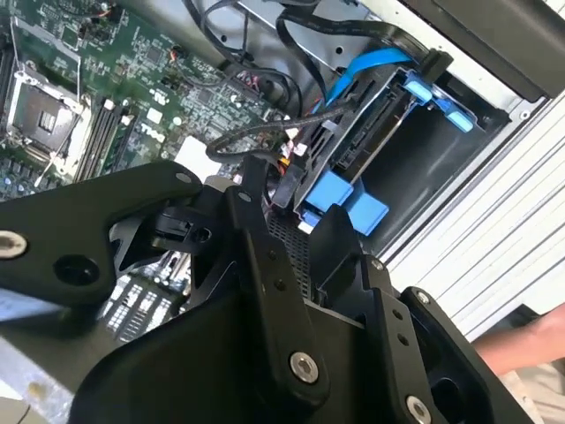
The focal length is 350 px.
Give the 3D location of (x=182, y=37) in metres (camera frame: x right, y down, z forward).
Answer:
(-0.094, -0.164, 0.330)

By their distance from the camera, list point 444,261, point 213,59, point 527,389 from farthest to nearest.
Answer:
point 527,389
point 444,261
point 213,59

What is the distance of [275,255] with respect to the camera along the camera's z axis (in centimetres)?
9.2

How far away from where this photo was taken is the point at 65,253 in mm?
66

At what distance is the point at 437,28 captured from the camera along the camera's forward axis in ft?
0.566

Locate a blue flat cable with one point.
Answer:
[377,58]

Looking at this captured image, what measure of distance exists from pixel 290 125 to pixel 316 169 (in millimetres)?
36

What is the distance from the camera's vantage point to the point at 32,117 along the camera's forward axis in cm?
36.7

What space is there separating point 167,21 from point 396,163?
0.250 m

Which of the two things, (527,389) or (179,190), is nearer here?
(179,190)

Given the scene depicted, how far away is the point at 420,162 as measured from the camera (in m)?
0.263

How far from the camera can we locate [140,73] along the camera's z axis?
13.35 inches

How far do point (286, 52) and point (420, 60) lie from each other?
0.196 metres

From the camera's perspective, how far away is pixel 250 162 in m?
0.145

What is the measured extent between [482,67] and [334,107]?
0.086m

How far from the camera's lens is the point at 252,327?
75 mm

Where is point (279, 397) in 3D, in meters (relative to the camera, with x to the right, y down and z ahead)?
(0.000, 0.033, 0.060)

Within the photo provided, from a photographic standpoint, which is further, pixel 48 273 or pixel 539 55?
pixel 539 55

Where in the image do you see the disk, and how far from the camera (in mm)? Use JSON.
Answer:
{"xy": [366, 141], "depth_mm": 220}
